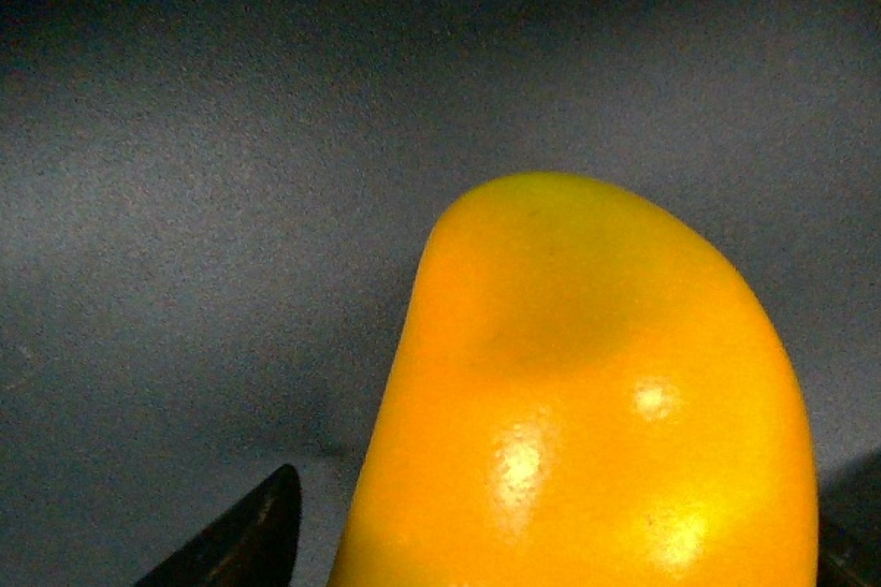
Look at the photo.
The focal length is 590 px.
<question>How far is the fingertip position from the mango at pixel (588,470)?</question>
<answer>0.039 metres.</answer>
